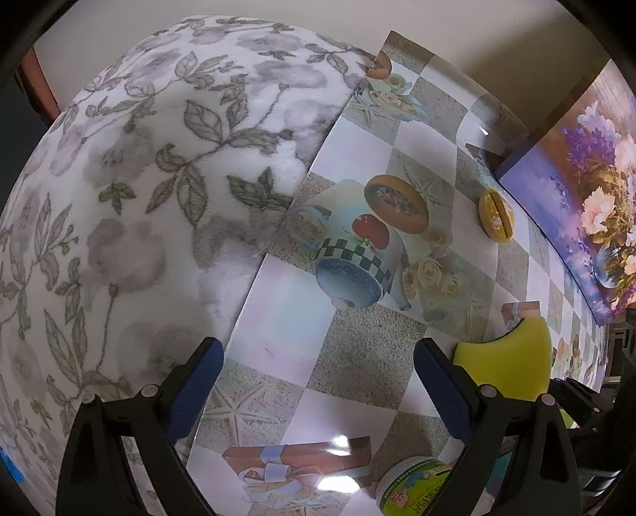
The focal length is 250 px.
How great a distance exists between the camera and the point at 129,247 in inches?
4.57

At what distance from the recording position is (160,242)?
0.122 meters

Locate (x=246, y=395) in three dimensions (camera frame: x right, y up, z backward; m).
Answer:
(-0.039, -0.068, -0.119)

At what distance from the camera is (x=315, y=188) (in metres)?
0.149

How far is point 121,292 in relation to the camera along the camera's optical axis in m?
0.111

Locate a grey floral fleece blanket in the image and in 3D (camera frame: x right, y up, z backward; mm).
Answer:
[139, 198], at (-115, 48, -121)

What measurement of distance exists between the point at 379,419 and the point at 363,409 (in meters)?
0.015

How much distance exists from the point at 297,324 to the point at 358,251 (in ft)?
0.189

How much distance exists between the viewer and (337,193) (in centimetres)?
15.2

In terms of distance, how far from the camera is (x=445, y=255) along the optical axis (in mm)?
165

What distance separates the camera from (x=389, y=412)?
136mm

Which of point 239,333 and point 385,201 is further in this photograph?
point 385,201

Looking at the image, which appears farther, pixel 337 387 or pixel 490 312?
pixel 490 312

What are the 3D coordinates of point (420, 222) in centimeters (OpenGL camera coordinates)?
(7.5, 3.6, -16.4)

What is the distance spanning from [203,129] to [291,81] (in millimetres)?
89

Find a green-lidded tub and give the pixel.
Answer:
[413, 484]

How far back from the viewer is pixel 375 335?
0.142m

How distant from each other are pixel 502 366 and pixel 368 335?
0.105 meters

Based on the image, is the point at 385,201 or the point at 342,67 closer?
the point at 385,201
